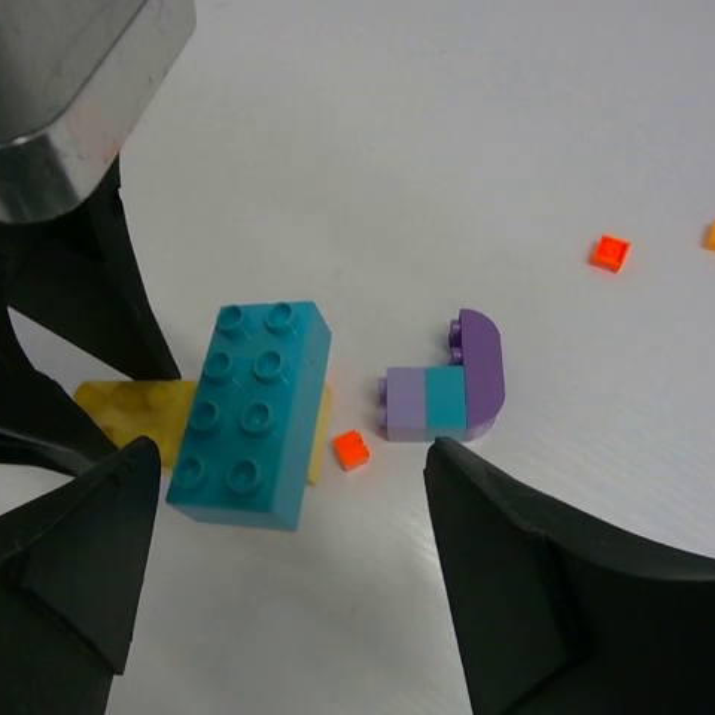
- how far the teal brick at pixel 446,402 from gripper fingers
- Approximately 6.1 in
